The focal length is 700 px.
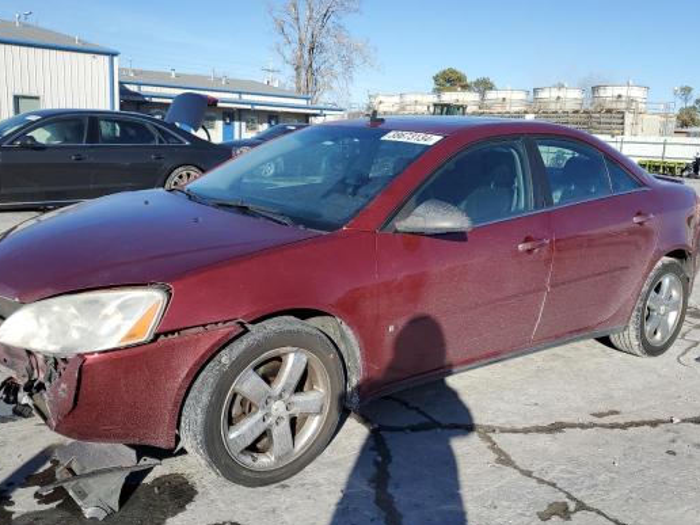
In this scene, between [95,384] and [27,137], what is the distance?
7888 millimetres

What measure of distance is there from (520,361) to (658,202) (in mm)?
1373

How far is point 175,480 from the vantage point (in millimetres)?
2970

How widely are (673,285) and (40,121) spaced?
26.7ft

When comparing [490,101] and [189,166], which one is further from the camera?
[490,101]

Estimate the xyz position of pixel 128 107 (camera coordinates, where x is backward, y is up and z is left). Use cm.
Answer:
(-3260, 715, 1026)

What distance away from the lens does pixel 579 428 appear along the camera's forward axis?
3731 millimetres

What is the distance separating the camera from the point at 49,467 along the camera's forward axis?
3.00m

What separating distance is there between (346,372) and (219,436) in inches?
27.0

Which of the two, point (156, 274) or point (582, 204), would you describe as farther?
point (582, 204)

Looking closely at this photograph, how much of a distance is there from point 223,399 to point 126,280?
23.3 inches

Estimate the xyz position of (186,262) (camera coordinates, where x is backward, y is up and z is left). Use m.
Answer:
(-2.78, 0.00, 0.65)

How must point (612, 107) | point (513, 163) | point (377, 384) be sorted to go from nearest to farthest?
point (377, 384) → point (513, 163) → point (612, 107)

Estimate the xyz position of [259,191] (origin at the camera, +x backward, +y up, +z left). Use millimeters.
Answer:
(-3766, 376, 483)

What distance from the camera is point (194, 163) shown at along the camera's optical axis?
10.7 meters

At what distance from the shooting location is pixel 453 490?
119 inches

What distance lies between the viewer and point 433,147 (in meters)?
3.59

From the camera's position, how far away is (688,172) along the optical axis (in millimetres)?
31973

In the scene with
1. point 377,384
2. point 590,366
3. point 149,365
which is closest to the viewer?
point 149,365

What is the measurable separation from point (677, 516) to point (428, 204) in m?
1.69

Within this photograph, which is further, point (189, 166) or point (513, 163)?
point (189, 166)

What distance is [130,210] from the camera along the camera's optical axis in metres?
3.55

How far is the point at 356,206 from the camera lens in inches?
130
